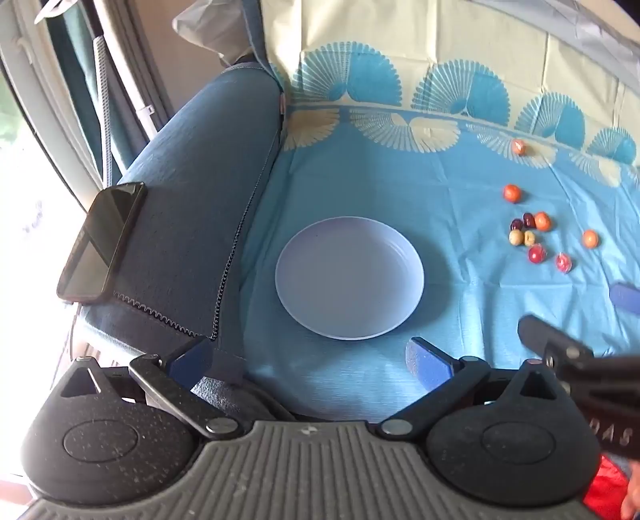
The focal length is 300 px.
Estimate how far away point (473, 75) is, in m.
0.518
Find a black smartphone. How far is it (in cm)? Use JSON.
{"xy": [92, 264], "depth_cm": 24.0}
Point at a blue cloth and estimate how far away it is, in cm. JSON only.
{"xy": [443, 199], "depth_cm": 48.2}
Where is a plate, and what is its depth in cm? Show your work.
Location: (350, 279)
Edges: (275, 278), (424, 278)
Size in pixels = 424 - 275 = 149 px
Real size ≈ 19.4 cm
Distance = focal length * real size / size in pixels = 300 * 19.4 / 149 = 39.1 cm
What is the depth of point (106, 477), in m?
0.036
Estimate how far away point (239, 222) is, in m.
0.423
